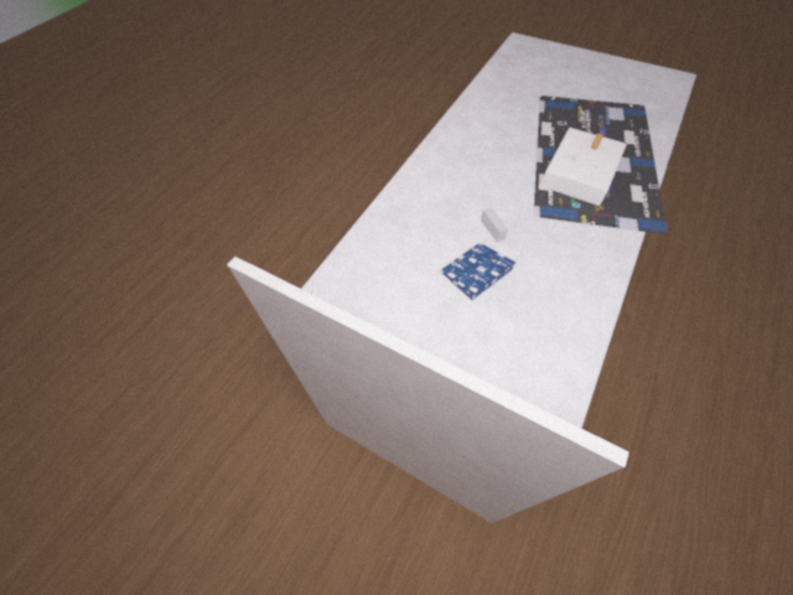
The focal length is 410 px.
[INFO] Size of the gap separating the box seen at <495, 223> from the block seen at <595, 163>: 19.2 cm
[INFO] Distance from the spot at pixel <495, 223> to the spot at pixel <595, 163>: 34.7 cm
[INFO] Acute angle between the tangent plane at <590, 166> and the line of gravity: 90°
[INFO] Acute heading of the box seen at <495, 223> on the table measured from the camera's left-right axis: 67°
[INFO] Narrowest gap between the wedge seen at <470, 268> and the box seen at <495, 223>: 2.9 cm
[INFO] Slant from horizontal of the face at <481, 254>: 15°
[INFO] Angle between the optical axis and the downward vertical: 33°
